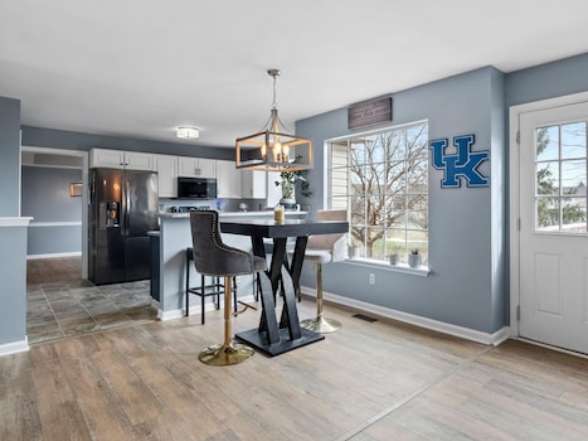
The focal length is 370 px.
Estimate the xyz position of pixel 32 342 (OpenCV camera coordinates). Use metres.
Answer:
(-2.26, 1.04, 3.32)

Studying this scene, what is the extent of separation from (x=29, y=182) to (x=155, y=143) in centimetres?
358

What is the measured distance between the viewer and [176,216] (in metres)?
3.84

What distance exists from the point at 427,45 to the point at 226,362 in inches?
112

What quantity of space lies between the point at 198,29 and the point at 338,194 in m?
2.71

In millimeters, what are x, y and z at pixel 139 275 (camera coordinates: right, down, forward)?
(-2454, 861, 6008)

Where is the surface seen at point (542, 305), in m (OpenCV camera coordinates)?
(2.14, 0.73, 3.15)

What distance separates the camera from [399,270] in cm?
383

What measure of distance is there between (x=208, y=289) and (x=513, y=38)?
365cm

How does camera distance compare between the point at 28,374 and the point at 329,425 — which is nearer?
the point at 329,425

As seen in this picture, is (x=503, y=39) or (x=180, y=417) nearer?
(x=180, y=417)

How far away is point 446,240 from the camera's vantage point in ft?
11.4

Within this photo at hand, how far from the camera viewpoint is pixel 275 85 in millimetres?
3653

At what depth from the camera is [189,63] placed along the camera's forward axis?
3.18 metres

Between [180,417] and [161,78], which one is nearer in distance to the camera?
[180,417]

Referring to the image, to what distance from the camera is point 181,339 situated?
336cm

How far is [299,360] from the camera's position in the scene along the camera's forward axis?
2.87 metres

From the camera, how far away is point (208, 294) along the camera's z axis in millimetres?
3782

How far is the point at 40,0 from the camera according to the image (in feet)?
7.25

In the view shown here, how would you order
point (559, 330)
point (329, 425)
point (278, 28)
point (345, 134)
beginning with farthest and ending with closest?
point (345, 134), point (559, 330), point (278, 28), point (329, 425)

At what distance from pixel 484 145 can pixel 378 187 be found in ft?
4.41

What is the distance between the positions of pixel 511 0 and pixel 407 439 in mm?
2545

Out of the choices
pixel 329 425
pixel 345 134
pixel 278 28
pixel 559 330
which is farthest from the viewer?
pixel 345 134
